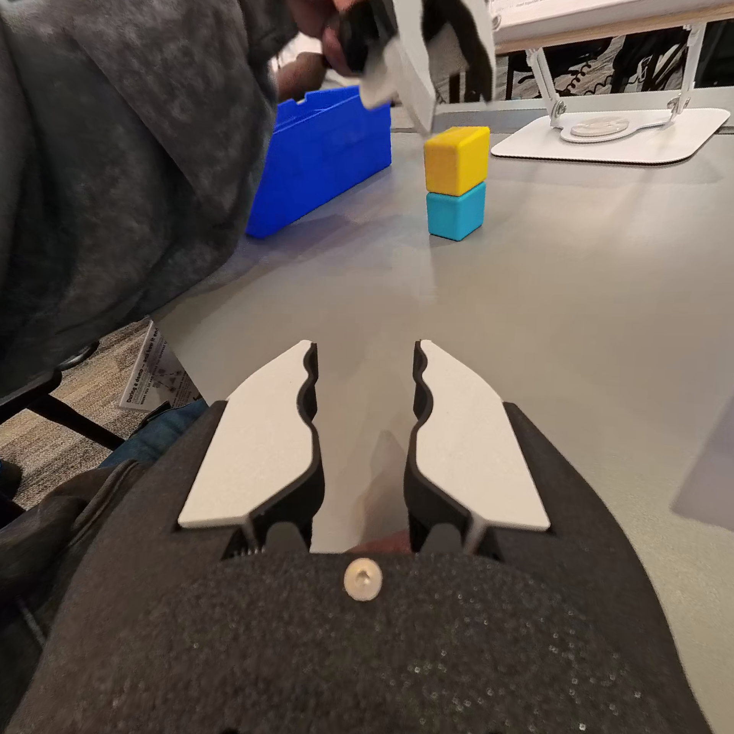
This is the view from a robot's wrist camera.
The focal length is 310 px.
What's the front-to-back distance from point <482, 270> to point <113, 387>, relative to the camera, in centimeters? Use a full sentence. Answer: The offset in depth of point <113, 387> relative to point <482, 270> is 120.3 centimeters.
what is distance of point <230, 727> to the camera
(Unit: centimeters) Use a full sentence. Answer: The photo places point <230, 727> at a depth of 3.6 centimeters.
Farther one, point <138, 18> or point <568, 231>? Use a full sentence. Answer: Ranking point <138, 18> and point <568, 231> by depth, the farther comes out as point <568, 231>.
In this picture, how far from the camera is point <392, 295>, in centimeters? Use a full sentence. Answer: Point <392, 295> is at a depth of 27.7 centimeters.
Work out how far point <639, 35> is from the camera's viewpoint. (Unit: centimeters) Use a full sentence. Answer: In this image, the depth of point <639, 35> is roughly 156.2 centimeters.
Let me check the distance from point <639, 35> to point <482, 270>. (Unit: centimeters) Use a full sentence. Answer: As the crow flies, point <639, 35> to point <482, 270> is 241.8 centimeters.
